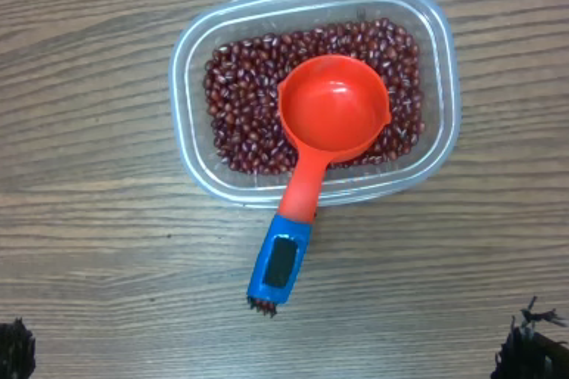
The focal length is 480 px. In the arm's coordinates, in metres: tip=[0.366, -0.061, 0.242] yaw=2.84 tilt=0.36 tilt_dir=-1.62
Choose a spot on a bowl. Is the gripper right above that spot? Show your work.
Bowl: pixel (295, 8)
Spot straight below the gripper: (299, 215)
Gap right in the picture ≈ -0.005 m
Gap up in the picture ≈ 0.116 m
Picture right, in the arm's axes = (cos(yaw), sin(yaw)) = (cos(2.84), sin(2.84)) = (-0.955, 0.297)
Picture up, in the arm's axes = (-sin(yaw), cos(yaw)) = (-0.297, -0.955)
Move = gap right · picture right + gap up · picture up = -0.005 · (-0.955, 0.297) + 0.116 · (-0.297, -0.955) = (-0.030, -0.112) m
Target = tip + move = (0.366, -0.061) + (-0.030, -0.112) = (0.336, -0.173) m
Distance to move = √((-0.030)² + (-0.112)²) = 0.116 m
Lined up (within 0.02 m)? 0.116 ≥ 0.02, so no
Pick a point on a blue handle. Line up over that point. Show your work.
Blue handle: pixel (279, 263)
Spot straight below the gripper: (299, 215)
Gap right in the picture ≈ -0.010 m
Gap up in the picture ≈ -0.025 m
Picture right, in the arm's axes = (cos(yaw), sin(yaw)) = (cos(2.84), sin(2.84)) = (-0.955, 0.297)
Picture up, in the arm's axes = (-sin(yaw), cos(yaw)) = (-0.297, -0.955)
Move = gap right · picture right + gap up · picture up = -0.010 · (-0.955, 0.297) + (-0.025) · (-0.297, -0.955) = (0.017, 0.021) m
Target = tip + move = (0.366, -0.061) + (0.017, 0.021) = (0.383, -0.040) m
Distance to move = √(0.017² + 0.021²) = 0.027 m
Lined up before moving (within 0.02 m)? 0.027 ≥ 0.02, so no
